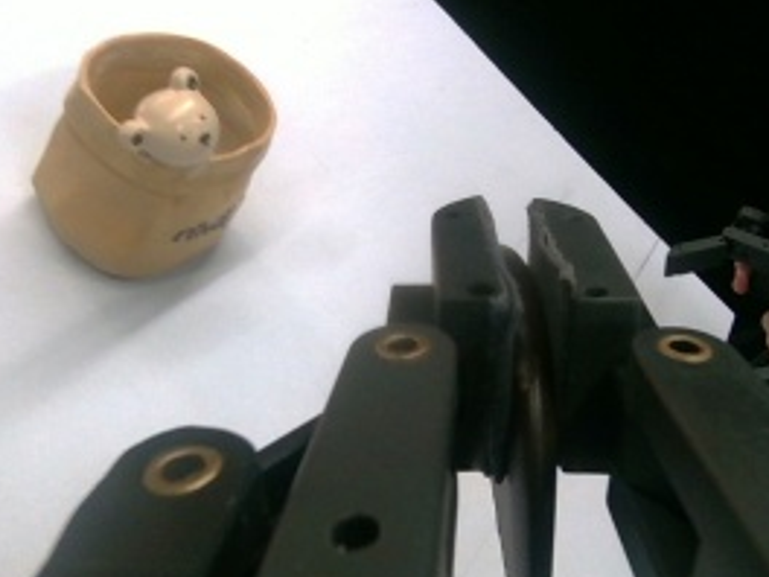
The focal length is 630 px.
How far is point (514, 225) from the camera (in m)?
0.477
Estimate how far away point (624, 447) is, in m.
0.086
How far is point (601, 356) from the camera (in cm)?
8.7
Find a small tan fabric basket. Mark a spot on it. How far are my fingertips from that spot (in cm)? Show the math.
Where the fingertips would meet: pixel (494, 287), depth: about 10.8 cm
Small tan fabric basket: pixel (147, 161), depth: about 22.6 cm
Forward = object depth - fingertip depth = 22.6 - 10.8 = 11.8 cm
Right of the fingertips: about -11.9 cm
Down from the fingertips: about -5.0 cm
Straight-line distance = sqrt(forward^2 + right^2 + down^2) = sqrt(11.8^2 + (-11.9)^2 + (-5.0)^2) = 17.5 cm
